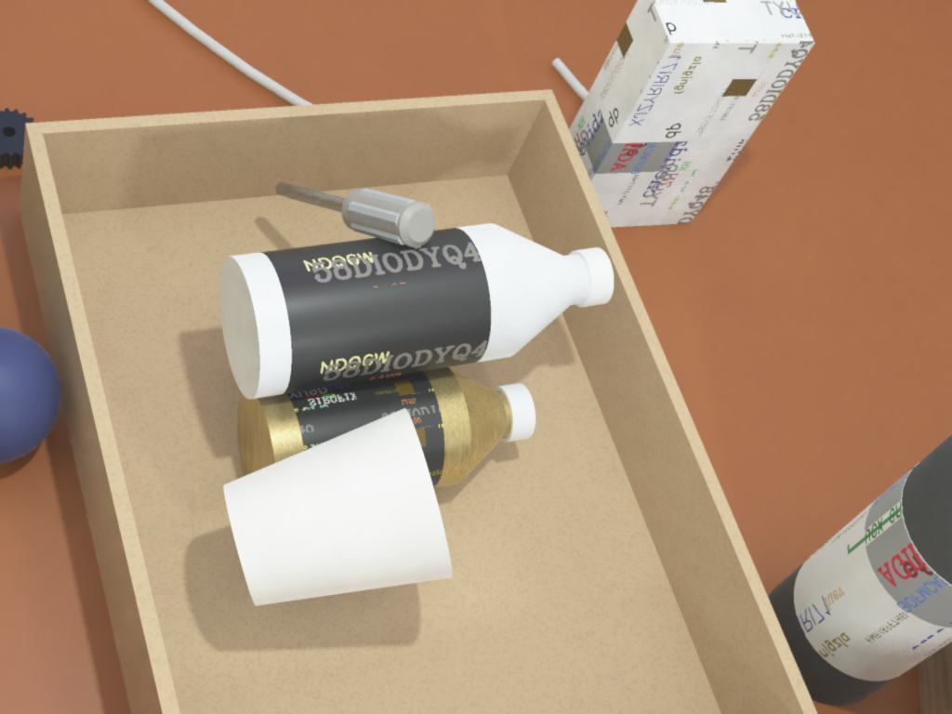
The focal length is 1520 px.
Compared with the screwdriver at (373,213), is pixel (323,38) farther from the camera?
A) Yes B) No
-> A
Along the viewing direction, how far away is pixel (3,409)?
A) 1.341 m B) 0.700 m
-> B
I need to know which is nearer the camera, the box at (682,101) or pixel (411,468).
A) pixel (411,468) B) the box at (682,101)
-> A
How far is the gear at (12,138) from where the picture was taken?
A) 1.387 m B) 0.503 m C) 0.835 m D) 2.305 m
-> C
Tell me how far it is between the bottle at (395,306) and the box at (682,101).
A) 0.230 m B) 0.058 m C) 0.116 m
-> A
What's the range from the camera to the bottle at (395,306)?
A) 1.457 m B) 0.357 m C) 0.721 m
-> C
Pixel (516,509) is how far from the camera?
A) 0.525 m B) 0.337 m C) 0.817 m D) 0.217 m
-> C
